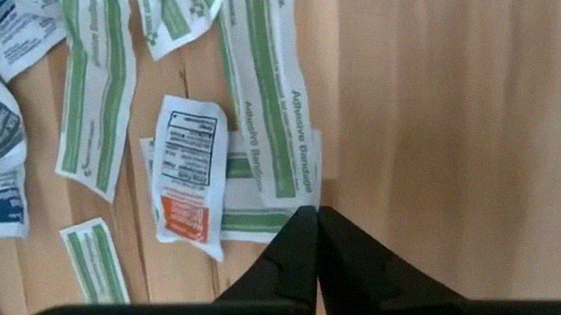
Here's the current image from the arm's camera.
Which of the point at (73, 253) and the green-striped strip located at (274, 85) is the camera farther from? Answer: point at (73, 253)
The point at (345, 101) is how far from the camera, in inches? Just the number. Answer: 4.5
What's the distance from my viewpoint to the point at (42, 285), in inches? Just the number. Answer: 8.1
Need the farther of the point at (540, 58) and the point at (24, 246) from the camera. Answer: point at (24, 246)
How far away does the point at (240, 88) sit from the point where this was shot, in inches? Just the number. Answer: 5.0
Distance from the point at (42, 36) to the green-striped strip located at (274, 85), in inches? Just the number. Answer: 4.4
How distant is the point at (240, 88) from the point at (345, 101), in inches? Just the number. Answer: 1.4
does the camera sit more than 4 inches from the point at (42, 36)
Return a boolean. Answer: True
